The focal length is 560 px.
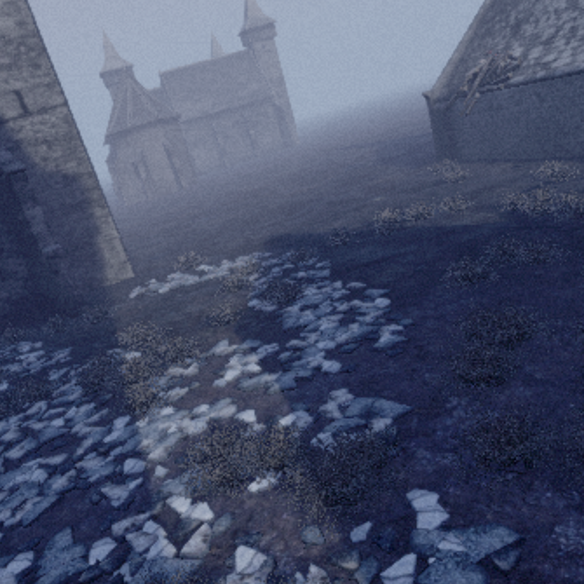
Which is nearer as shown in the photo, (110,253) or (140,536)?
(140,536)

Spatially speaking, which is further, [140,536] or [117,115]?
[117,115]

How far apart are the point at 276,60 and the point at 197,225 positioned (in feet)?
179

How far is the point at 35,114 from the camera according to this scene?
2047cm

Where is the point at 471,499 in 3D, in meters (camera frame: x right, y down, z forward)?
(1.88, 2.19, 5.65)

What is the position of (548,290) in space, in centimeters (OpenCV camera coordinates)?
(466, 2, 1026)

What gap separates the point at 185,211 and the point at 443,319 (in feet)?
105

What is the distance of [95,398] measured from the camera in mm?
11139

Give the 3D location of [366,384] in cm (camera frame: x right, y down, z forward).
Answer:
(117, 149, 868)

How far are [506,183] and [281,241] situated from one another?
8.07 m

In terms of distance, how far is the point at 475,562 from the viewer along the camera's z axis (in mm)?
4797

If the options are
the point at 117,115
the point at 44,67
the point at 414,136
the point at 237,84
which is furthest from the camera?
the point at 237,84

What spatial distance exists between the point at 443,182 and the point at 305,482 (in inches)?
754

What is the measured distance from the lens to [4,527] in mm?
7455

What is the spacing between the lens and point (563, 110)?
20.7 meters

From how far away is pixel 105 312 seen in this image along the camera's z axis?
55.4ft

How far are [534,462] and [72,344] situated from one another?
1314cm

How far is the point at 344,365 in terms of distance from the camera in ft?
31.4

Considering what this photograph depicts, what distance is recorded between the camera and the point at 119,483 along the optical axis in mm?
7683

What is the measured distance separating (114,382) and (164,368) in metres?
1.25

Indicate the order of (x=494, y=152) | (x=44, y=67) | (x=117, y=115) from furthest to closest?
(x=117, y=115)
(x=494, y=152)
(x=44, y=67)

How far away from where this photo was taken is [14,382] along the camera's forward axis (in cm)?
1369

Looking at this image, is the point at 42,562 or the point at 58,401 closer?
the point at 42,562
